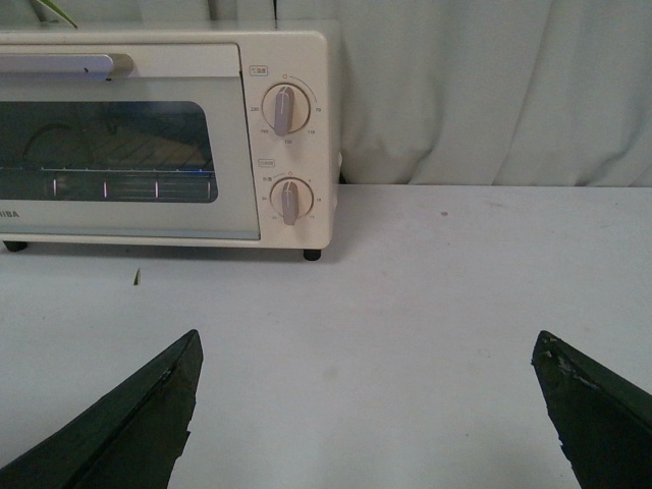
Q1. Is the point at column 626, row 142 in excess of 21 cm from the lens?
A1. yes

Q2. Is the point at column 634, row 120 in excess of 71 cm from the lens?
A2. no

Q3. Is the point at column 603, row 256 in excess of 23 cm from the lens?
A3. yes

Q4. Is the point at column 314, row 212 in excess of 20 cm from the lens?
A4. yes

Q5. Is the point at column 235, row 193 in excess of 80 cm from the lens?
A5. no

